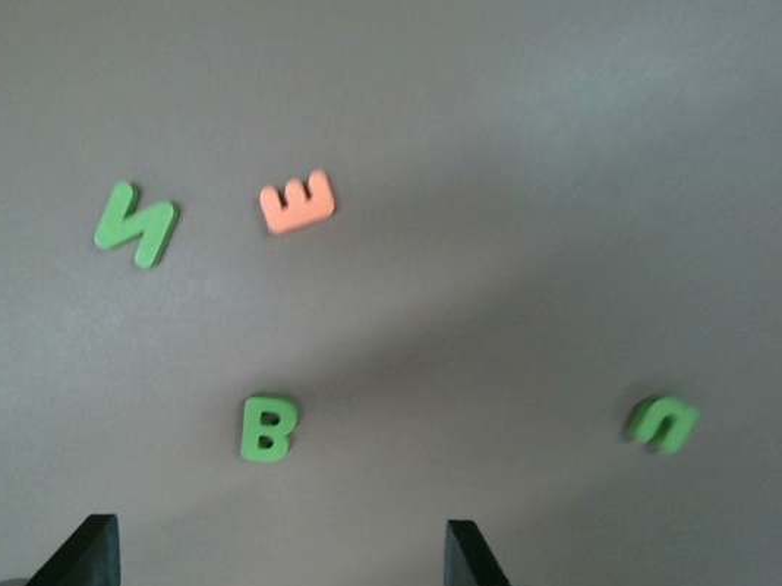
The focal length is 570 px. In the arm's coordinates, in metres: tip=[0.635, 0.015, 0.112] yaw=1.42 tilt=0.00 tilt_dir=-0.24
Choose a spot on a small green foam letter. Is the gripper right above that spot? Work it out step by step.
Small green foam letter: at (153, 223)
Spot straight below the gripper: (297, 437)
Offset right in the image ≈ -0.063 m
Offset up in the image ≈ 0.105 m
Image right, in the arm's axes = (cos(yaw), sin(yaw)) = (cos(1.42), sin(1.42)) = (0.150, 0.989)
Image up, in the arm's axes = (-sin(yaw), cos(yaw)) = (-0.989, 0.150)
Move = offset right × image right + offset up × image up = -0.063 × (0.150, 0.989) + 0.105 × (-0.989, 0.150) = (-0.113, -0.047) m
New position = tip + move = (0.635, 0.015) + (-0.113, -0.047) = (0.522, -0.032) m
Distance to move = √((-0.113)² + (-0.047)²) = 0.122 m
Lined up (within 0.02 m)? 0.122 ≥ 0.02, so no
